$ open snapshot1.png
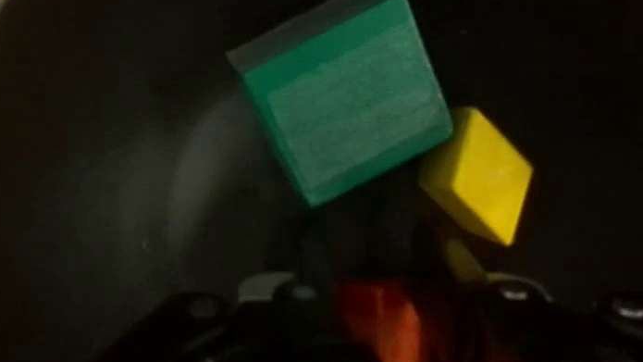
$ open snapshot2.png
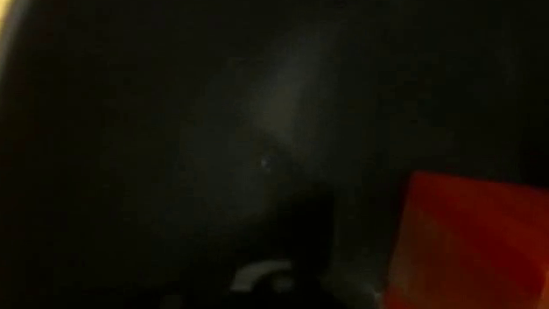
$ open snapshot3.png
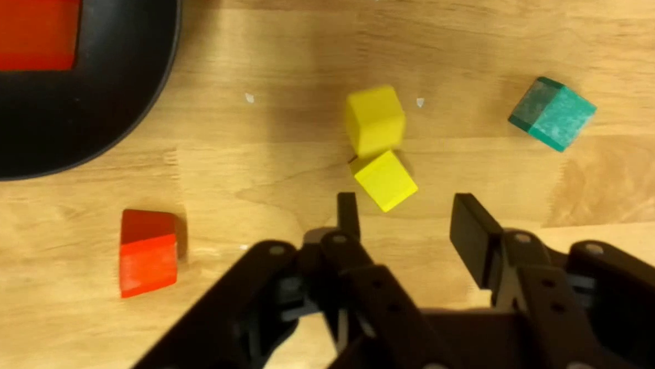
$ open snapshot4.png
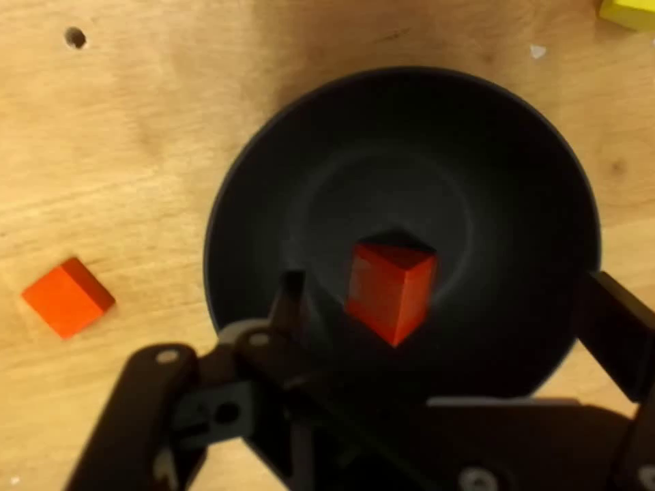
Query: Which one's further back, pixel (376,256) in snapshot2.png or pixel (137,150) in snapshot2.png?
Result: Pixel (376,256) in snapshot2.png
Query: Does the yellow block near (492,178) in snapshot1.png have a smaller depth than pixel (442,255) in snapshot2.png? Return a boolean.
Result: False
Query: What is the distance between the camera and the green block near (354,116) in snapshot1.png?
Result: Roughly 154 mm
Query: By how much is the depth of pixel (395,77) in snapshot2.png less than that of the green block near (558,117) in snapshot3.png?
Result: 106 mm
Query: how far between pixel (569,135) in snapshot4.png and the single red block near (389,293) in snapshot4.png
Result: Roughly 129 mm
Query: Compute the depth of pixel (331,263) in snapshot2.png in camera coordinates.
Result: Roughly 153 mm
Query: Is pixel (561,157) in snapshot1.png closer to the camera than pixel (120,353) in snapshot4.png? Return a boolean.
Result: True
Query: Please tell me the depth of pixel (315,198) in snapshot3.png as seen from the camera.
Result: Roughly 279 mm
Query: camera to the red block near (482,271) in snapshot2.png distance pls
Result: Roughly 133 mm
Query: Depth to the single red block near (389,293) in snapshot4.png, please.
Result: Roughly 255 mm
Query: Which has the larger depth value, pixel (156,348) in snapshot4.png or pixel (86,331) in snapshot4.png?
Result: Pixel (86,331) in snapshot4.png
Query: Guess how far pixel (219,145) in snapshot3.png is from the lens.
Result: Roughly 253 mm
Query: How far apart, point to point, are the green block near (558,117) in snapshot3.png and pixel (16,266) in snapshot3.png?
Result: Roughly 361 mm
